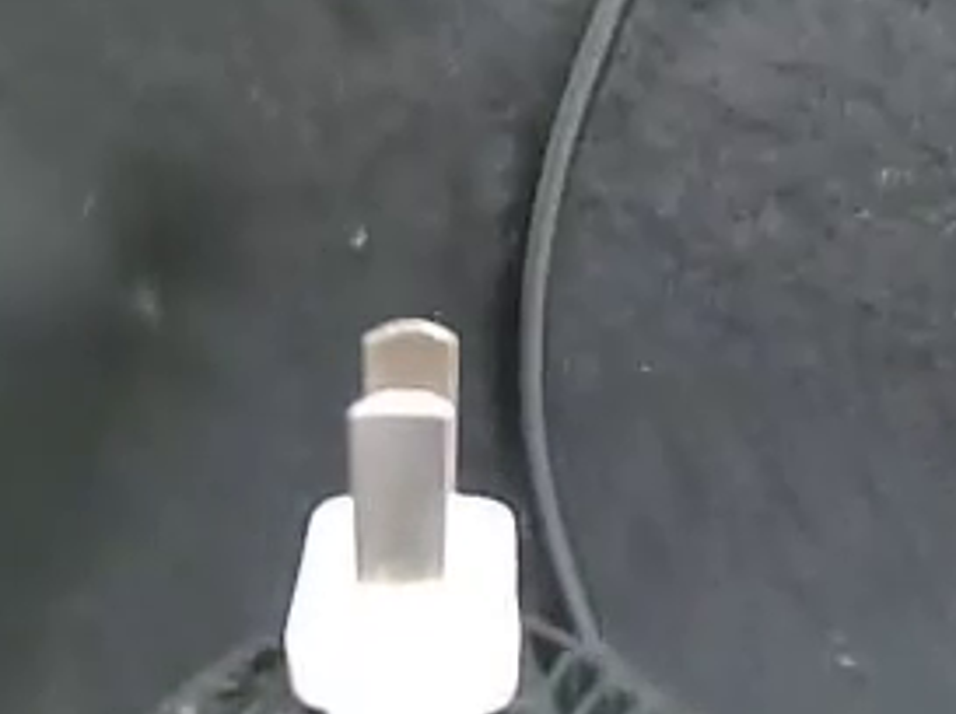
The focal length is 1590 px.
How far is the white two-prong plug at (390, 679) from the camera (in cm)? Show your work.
True span ≈ 1.7 cm
Endpoints: (292, 679), (516, 679)
Span in pixels = 516 − 292 = 224 px
Distance from the camera = focal length × true span / span in pixels = 1590 × 1.7 / 224 = 12.1 cm
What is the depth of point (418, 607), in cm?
11.6
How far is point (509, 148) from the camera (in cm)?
17.5
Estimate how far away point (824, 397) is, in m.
0.18
